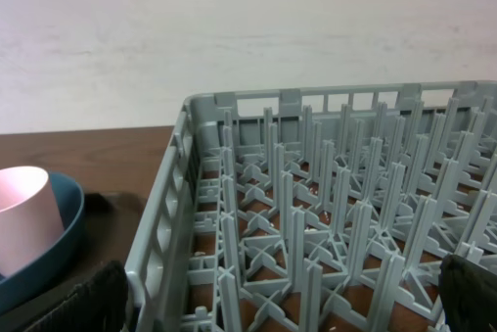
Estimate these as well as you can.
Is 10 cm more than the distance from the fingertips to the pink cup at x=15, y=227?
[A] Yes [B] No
[B] No
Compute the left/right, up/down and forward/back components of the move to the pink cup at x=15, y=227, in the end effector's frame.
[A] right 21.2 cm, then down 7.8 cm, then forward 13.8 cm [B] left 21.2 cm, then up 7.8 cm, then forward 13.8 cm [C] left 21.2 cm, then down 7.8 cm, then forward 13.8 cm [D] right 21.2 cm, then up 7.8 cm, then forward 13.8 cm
[C] left 21.2 cm, then down 7.8 cm, then forward 13.8 cm
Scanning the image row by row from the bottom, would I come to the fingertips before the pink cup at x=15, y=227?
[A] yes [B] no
[A] yes
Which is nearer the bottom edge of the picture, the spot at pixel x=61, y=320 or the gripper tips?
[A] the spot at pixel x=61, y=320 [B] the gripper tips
[A] the spot at pixel x=61, y=320
